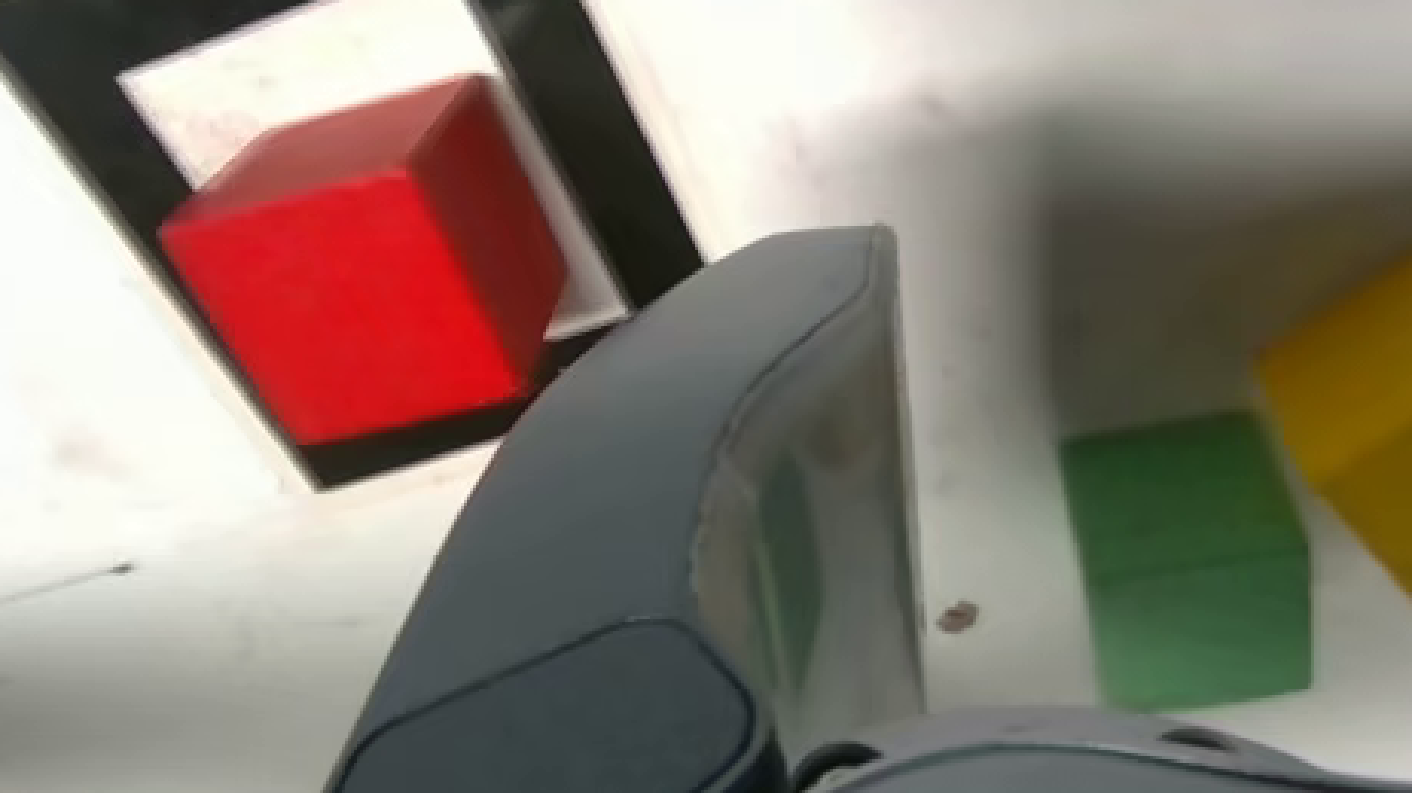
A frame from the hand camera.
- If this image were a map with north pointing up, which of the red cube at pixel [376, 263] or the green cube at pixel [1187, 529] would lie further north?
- the red cube
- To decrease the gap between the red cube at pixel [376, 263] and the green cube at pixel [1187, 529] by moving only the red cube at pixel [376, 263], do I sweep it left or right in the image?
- right
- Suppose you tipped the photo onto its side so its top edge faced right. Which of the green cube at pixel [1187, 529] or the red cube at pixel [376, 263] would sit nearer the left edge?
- the green cube
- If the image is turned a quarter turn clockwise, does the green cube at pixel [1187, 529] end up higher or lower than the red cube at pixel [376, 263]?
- lower
